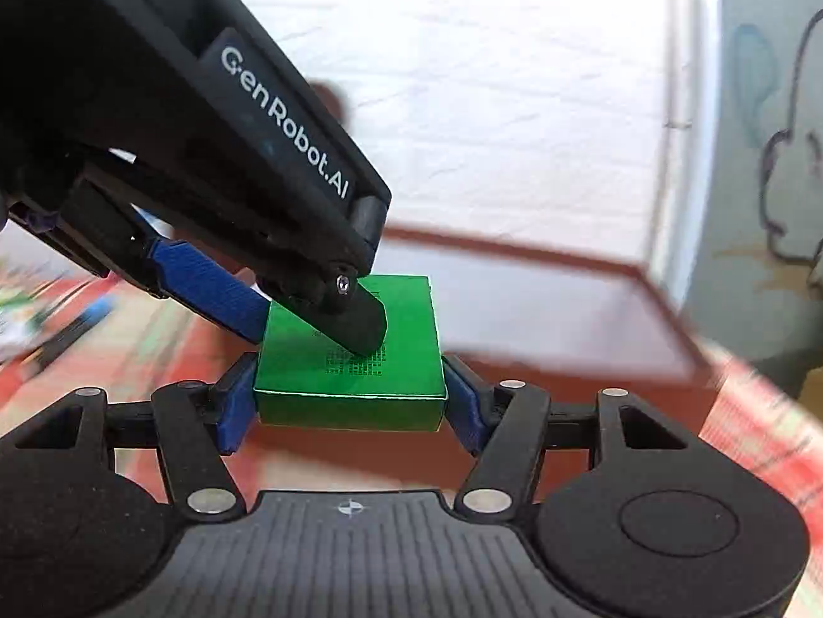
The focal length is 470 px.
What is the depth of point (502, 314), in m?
0.387
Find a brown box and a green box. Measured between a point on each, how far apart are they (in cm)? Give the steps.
Brown box: pixel (538, 305), depth: about 37.9 cm
Green box: pixel (348, 374), depth: about 12.1 cm
Offset in the image plane: about 15.9 cm
Depth offset = 37.9 - 12.1 = 25.8 cm
Distance = sqrt(offset in the image plane^2 + depth offset^2) = sqrt(15.9^2 + 25.8^2) = 30.3 cm
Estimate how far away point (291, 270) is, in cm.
10.5
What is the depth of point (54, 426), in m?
0.071
